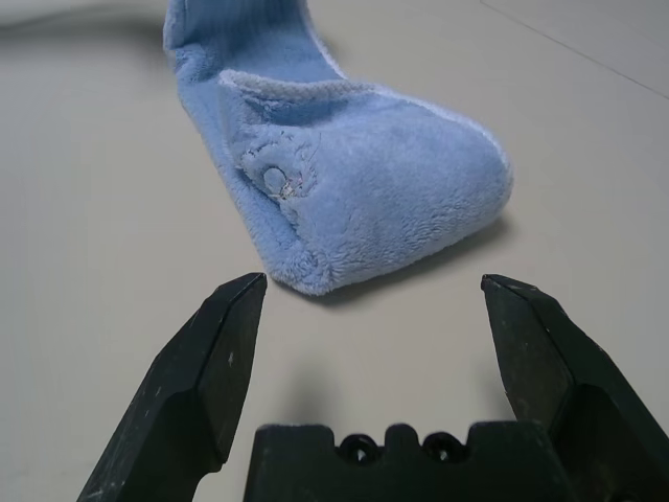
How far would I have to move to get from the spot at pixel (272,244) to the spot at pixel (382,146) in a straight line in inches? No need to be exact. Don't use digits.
three inches
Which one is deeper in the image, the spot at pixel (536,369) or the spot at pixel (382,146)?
the spot at pixel (382,146)
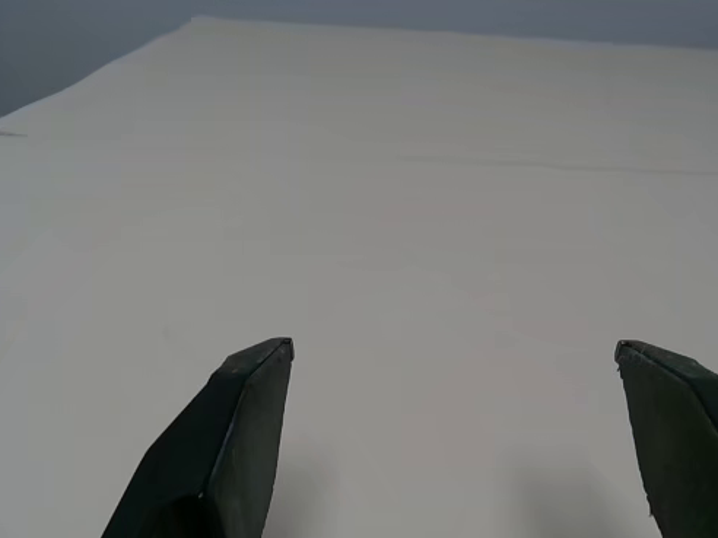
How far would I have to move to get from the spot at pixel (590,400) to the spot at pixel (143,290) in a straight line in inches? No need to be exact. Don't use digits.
eight inches
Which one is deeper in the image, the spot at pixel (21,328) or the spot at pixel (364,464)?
the spot at pixel (21,328)
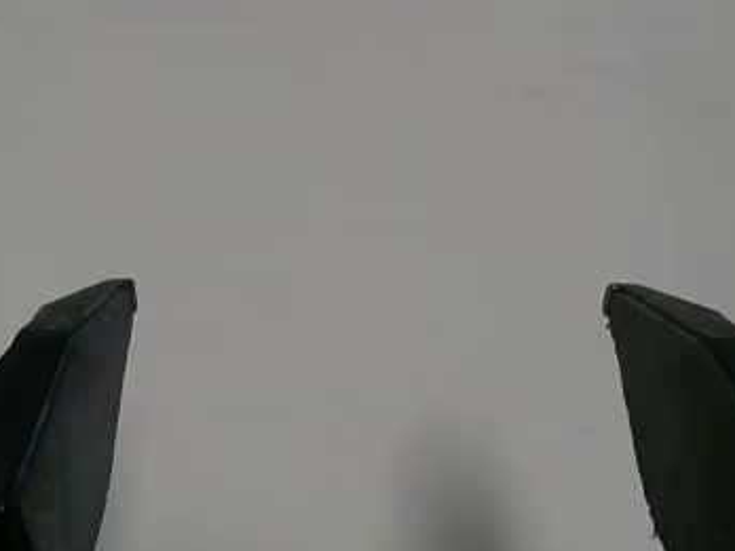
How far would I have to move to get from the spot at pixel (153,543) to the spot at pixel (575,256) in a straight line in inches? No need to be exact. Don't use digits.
five inches
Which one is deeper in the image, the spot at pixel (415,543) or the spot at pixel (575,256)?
the spot at pixel (575,256)
